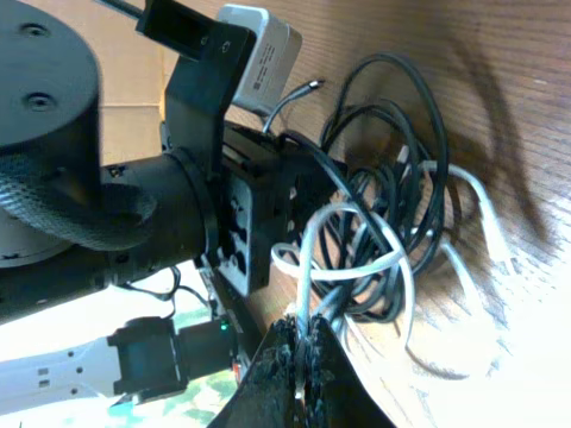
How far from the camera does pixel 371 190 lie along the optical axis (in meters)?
0.24

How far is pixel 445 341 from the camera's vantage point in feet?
0.65

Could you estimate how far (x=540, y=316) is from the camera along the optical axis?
0.15 m

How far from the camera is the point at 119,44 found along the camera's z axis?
748 millimetres

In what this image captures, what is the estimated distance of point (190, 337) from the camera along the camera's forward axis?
17.98 inches

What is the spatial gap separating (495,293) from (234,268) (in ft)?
0.40

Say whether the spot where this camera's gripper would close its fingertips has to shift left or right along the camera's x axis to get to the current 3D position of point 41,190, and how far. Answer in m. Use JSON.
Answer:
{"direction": "left", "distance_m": 0.061}

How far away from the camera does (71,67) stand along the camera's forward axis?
10.5cm

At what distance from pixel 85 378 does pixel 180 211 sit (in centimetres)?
29.6

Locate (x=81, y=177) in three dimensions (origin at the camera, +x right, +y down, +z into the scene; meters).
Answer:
(-0.056, -0.010, 0.106)

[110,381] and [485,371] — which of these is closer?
[485,371]

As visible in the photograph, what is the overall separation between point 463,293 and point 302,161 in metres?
0.10

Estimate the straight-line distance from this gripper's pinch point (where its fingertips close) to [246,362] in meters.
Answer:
0.37

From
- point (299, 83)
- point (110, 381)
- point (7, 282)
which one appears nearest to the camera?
point (7, 282)

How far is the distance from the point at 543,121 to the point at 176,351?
1.362 feet

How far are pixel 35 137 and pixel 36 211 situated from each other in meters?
0.02

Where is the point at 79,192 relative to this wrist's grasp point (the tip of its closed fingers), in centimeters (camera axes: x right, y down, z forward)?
(-5.9, -4.1, 1.3)

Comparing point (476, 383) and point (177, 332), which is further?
point (177, 332)

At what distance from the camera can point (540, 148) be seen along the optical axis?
0.14 meters

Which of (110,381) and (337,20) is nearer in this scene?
(337,20)

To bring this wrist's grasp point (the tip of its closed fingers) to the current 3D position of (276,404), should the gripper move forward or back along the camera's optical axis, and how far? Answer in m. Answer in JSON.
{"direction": "back", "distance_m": 0.038}

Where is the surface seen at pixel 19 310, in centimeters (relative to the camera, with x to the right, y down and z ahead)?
(-9.8, 3.6, 14.3)

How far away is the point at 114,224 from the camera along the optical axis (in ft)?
0.43

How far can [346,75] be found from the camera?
246 mm

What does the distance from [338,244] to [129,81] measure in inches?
27.78

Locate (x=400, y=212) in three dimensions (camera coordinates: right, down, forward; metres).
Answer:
(0.056, -0.001, 0.186)

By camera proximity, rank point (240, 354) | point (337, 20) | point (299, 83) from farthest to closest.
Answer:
1. point (240, 354)
2. point (299, 83)
3. point (337, 20)
